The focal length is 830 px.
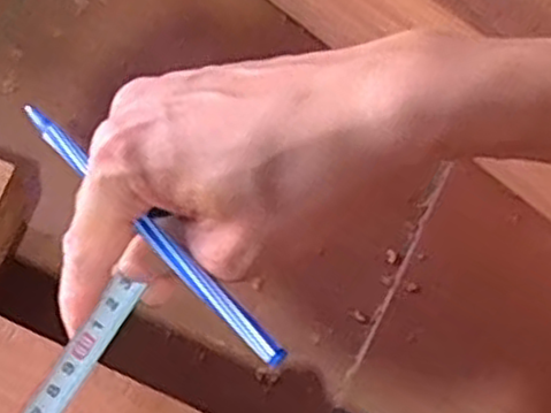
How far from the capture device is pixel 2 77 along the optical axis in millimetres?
525

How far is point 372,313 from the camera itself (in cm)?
51.5

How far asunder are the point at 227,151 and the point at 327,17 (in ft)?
0.987

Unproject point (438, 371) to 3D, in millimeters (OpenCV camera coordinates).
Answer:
(97, 98, 510)

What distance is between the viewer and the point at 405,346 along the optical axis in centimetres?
51.1

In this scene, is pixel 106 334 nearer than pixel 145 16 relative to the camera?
Yes

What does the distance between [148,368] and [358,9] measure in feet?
0.818

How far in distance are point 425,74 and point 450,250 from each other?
0.287m

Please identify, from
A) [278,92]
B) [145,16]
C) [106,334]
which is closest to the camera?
[278,92]

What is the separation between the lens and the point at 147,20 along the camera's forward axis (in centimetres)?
55.2

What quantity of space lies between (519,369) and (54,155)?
1.024ft

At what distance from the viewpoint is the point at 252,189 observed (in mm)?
262

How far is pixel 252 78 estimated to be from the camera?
27.5 centimetres

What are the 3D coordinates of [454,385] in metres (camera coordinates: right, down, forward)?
(0.106, 0.107, 0.508)

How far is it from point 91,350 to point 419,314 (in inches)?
10.02

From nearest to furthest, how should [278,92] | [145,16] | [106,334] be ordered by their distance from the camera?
[278,92], [106,334], [145,16]

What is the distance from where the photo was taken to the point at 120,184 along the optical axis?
274mm

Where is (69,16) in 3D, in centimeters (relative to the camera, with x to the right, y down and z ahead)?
(-13.9, -12.9, 55.1)

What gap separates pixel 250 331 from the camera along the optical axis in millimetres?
279

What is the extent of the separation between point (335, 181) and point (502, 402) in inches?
11.71

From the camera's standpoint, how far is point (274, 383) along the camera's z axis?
1.613 feet
